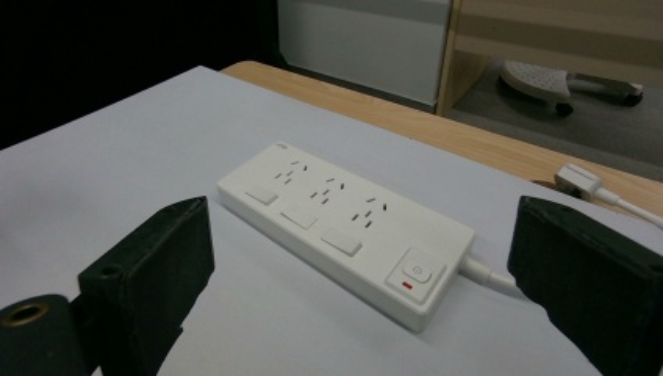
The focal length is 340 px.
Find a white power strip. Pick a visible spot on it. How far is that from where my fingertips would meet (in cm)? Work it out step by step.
Where the fingertips would meet: pixel (357, 207), depth ≈ 11.2 cm
White power strip: pixel (344, 227), depth ≈ 26.5 cm
Forward = object depth − fingertip depth = 26.5 − 11.2 = 15.3 cm
Right of the fingertips ≈ 0.2 cm
Down from the fingertips ≈ 2.5 cm
Distance = √(forward² + right² + down²) = √(15.3² + 0.2² + 2.5²) = 15.5 cm
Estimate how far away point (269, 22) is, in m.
1.255
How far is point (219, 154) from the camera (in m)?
0.391
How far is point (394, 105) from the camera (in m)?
0.493
